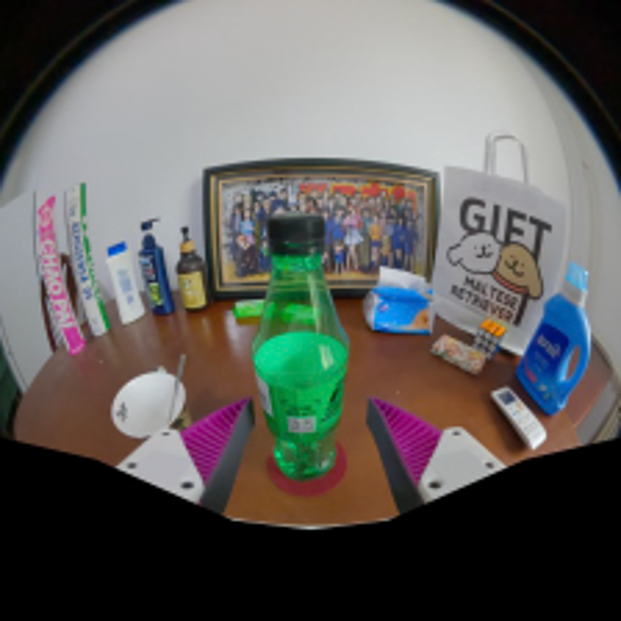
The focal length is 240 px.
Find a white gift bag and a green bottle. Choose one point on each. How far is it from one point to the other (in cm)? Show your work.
White gift bag: pixel (500, 253), depth ~ 36.2 cm
Green bottle: pixel (300, 347), depth ~ 13.1 cm
Difference across the image ~ 40.6 cm
Depth difference = 36.2 - 13.1 = 23.1 cm
Total distance = sqrt(difference across the image**2 + depth difference**2) = sqrt(40.6**2 + 23.1**2) = 46.7 cm
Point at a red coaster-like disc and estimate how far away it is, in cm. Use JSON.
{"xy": [331, 480], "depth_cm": 21.3}
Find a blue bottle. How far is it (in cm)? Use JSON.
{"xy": [151, 261], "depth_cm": 47.8}
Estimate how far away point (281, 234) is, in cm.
11.2
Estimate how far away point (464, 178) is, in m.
0.375
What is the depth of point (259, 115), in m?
0.483
